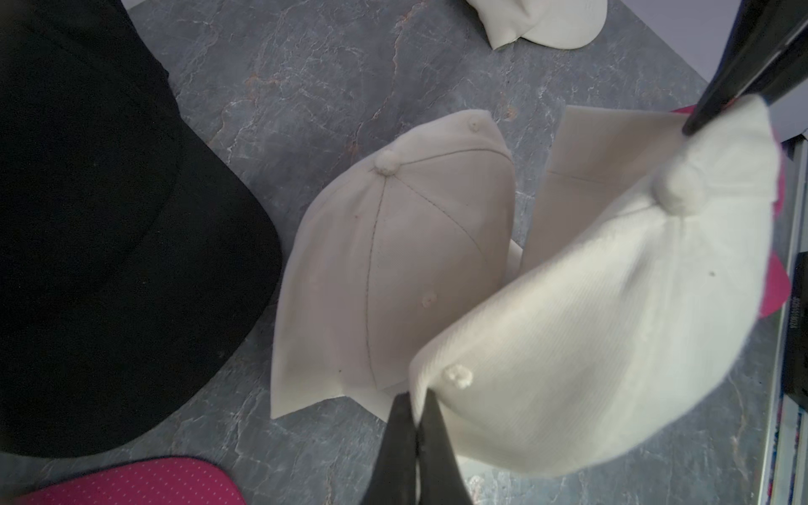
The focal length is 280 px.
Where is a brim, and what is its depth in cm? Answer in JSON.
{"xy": [570, 25], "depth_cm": 35.8}
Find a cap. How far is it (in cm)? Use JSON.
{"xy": [400, 255], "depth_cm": 14.5}
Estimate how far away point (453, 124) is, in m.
0.179
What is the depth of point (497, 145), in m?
0.176
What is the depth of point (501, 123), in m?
0.307
